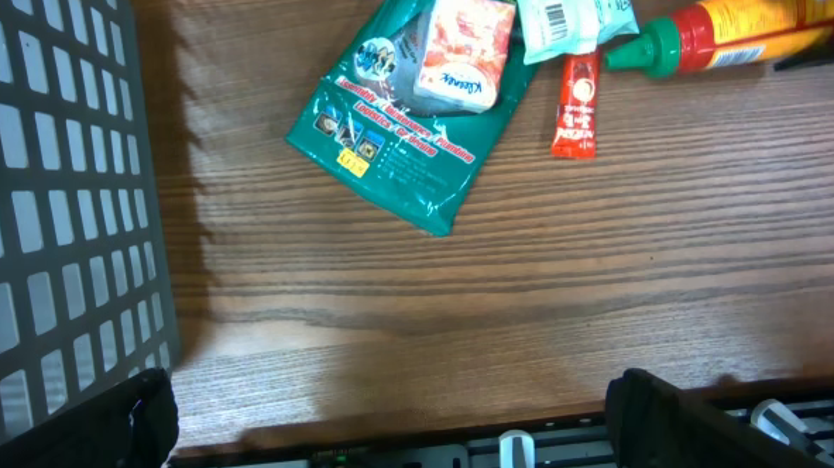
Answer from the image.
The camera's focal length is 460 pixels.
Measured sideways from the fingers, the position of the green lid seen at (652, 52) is one hundred seventy-nine millimetres to the right.
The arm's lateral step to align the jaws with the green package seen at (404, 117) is five millimetres to the right.
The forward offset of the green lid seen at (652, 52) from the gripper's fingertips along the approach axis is two hundred seventy-one millimetres.
